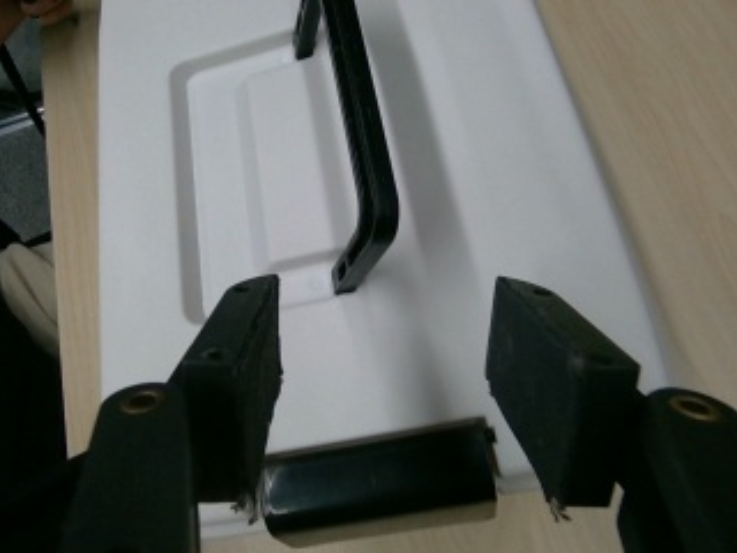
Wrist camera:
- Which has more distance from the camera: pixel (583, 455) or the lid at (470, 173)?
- The farther one is the lid at (470, 173).
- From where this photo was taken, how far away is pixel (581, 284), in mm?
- Close to 153 millimetres.
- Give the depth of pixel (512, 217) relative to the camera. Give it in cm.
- About 16.0 centimetres from the camera.
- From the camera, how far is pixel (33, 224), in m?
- Somewhere near 1.128 metres.
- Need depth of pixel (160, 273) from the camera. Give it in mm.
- It's roughly 171 millimetres from the lens.
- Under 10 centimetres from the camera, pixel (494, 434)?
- nope
